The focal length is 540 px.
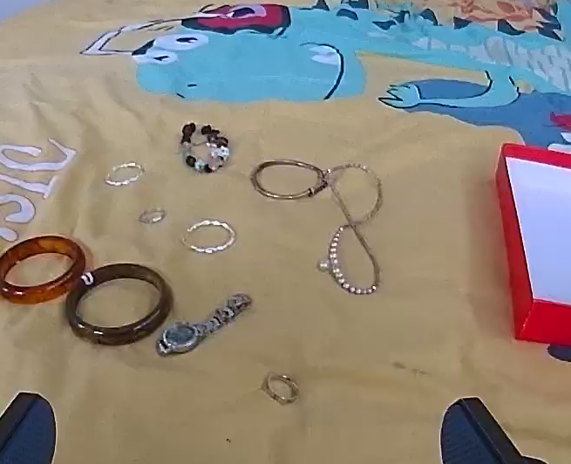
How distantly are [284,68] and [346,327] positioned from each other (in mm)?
461

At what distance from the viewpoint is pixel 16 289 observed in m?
0.362

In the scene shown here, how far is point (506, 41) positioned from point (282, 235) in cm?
64.8

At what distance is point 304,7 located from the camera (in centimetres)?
96.7

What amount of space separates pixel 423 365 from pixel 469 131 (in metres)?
0.325

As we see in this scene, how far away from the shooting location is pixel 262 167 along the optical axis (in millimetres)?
511

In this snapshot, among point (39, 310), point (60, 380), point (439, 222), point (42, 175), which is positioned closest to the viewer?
point (60, 380)

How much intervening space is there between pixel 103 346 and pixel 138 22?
0.802 meters

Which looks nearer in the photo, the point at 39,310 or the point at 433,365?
the point at 433,365

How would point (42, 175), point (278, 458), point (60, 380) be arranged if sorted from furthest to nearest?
point (42, 175)
point (60, 380)
point (278, 458)

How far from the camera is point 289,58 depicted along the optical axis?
29.44 inches

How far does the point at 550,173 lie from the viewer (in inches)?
18.33

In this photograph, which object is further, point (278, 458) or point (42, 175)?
point (42, 175)

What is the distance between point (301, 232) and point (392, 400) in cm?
17.3

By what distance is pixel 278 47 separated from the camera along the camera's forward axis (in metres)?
0.785

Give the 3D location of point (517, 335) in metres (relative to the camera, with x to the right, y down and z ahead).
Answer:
(0.157, 0.068, 0.334)

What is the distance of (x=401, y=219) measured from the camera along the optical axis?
0.445 metres

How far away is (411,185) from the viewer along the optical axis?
1.580ft

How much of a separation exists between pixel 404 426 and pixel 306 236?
0.606 ft

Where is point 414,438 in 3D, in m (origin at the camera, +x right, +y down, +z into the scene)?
(0.073, 0.113, 0.277)

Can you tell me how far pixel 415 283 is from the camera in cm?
38.3

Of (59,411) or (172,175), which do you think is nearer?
(59,411)

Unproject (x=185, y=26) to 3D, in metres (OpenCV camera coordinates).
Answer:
(-0.172, -0.363, 0.890)
